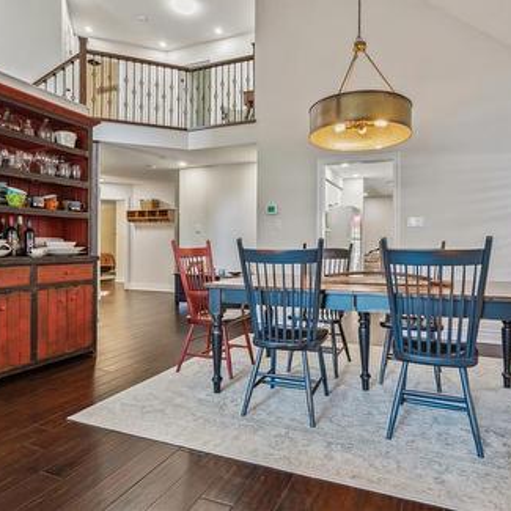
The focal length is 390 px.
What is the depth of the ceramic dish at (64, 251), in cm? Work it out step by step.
Edges: (48, 251), (85, 250)
Actual size ≈ 31.4 cm
Apparent size = √((85 − 48)² + (251 − 250)²) = 37 px
Depth = focal length × actual size ÷ apparent size = 390 × 31.4 ÷ 37 = 331.0 cm
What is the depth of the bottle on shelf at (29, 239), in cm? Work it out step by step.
Edges: (28, 219), (28, 255)
Actual size ≈ 28.6 cm
Apparent size = 255 − 219 = 36 px
Depth = focal length × actual size ÷ apparent size = 390 × 28.6 ÷ 36 = 309.8 cm
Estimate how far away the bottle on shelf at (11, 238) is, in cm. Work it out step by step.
Edges: (9, 216), (14, 255)
Actual size ≈ 30.2 cm
Apparent size = √((14 − 9)² + (255 − 216)²) = 39 px
Depth = focal length × actual size ÷ apparent size = 390 × 30.2 ÷ 39 = 302.0 cm
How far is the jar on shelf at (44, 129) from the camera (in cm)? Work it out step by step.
Edges: (46, 118), (46, 140)
Actual size ≈ 18.8 cm
Apparent size = 140 − 118 = 22 px
Depth = focal length × actual size ÷ apparent size = 390 × 18.8 ÷ 22 = 333.3 cm
